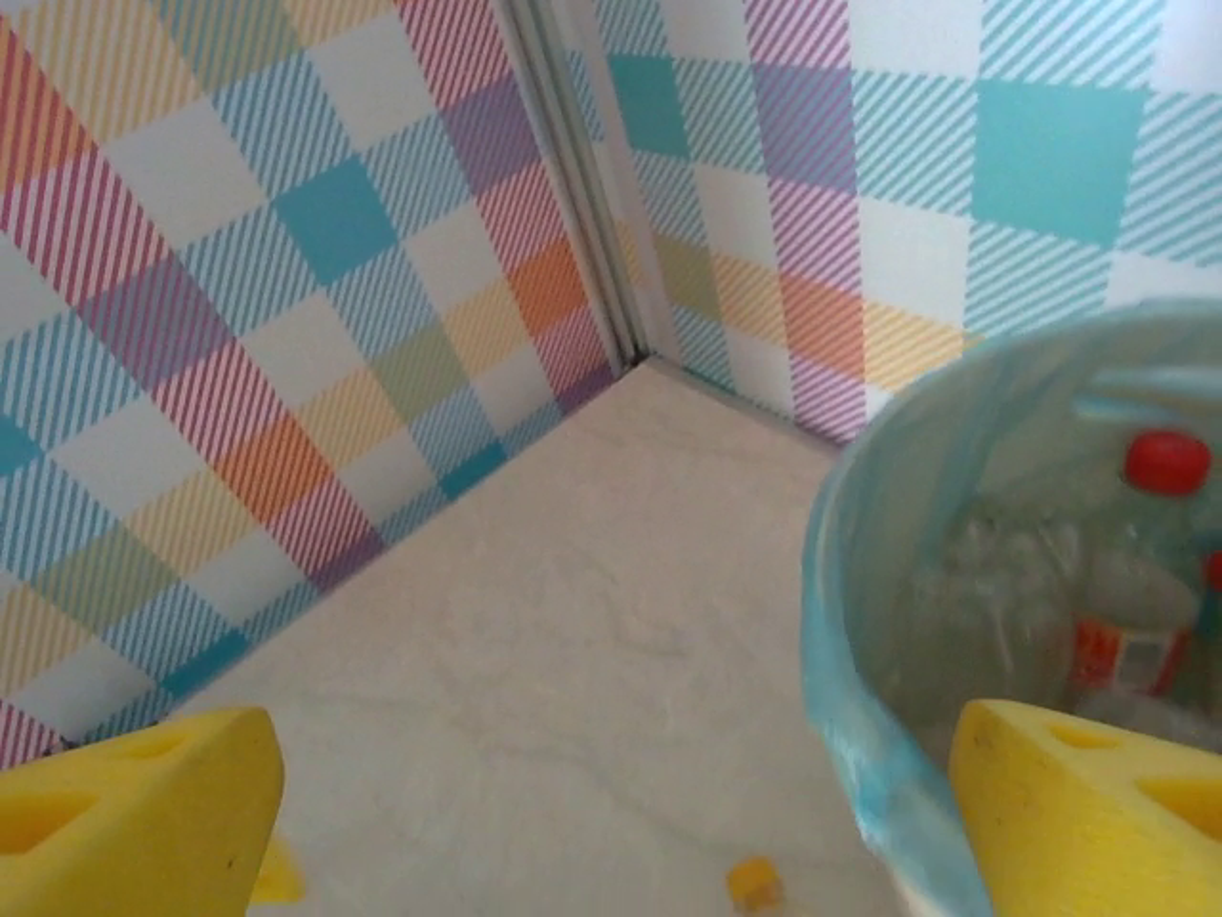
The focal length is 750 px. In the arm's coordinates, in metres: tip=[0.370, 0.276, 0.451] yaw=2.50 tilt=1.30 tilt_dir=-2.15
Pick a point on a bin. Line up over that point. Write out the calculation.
Bin: pixel (1020, 419)
Going straight down, the gripper lands: below the image
Offset right in the image ≈ 0.154 m
Offset up in the image ≈ 0.217 m
Image right, in the arm's axes = (cos(yaw), sin(yaw)) = (cos(2.50), sin(2.50)) = (-0.801, 0.598)
Image up, in the arm's axes = (-sin(yaw), cos(yaw)) = (-0.598, -0.801)
Move = offset right × image right + offset up × image up = 0.154 × (-0.801, 0.598) + 0.217 × (-0.598, -0.801) = (-0.253, -0.082) m
Goal = tip + move = (0.370, 0.276) + (-0.253, -0.082) = (0.117, 0.194) m
Distance to move = √((-0.253)² + (-0.082)²) = 0.266 m
Lined up already (within 0.02 m)? 0.266 ≥ 0.02, so no
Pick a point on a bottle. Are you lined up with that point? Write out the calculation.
Bottle: pixel (1142, 583)
Going straight down, the gripper lands: below the image
Offset right in the image ≈ 0.206 m
Offset up in the image ≈ 0.181 m
Image right, in the arm's axes = (cos(yaw), sin(yaw)) = (cos(2.50), sin(2.50)) = (-0.801, 0.598)
Image up, in the arm's axes = (-sin(yaw), cos(yaw)) = (-0.598, -0.801)
Move = offset right × image right + offset up × image up = 0.206 × (-0.801, 0.598) + 0.181 × (-0.598, -0.801) = (-0.273, -0.022) m
Goal = tip + move = (0.370, 0.276) + (-0.273, -0.022) = (0.097, 0.254) m
Distance to move = √((-0.273)² + (-0.022)²) = 0.274 m
Lined up (within 0.02 m)? 0.274 ≥ 0.02, so no
